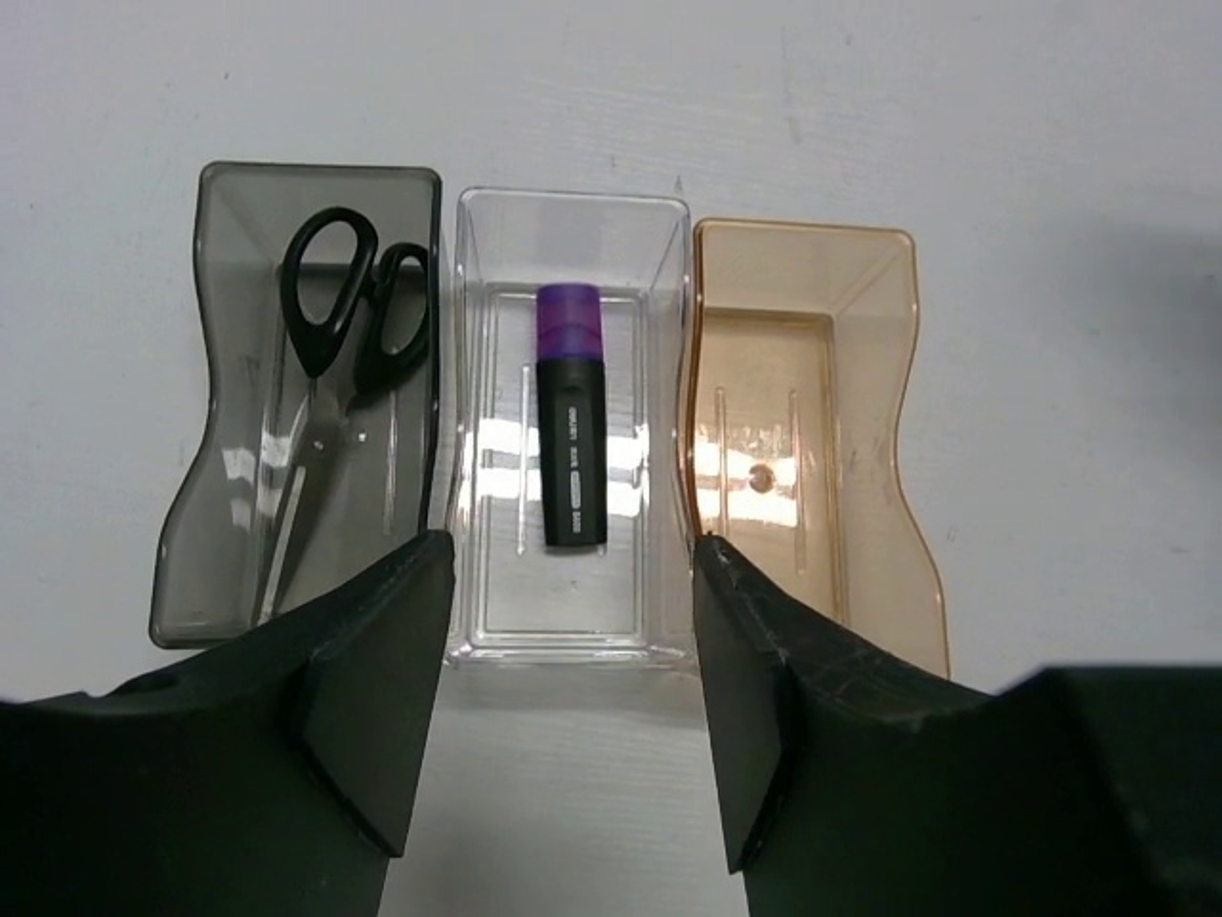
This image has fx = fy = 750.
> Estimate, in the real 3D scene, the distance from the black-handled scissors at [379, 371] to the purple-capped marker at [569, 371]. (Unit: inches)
2.9 in.
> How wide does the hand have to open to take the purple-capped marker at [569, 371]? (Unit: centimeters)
2.5 cm.
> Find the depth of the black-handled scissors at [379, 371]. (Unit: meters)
0.292 m.
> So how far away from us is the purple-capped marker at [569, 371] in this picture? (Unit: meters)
0.293 m.
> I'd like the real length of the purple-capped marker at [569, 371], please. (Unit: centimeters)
10.5 cm.
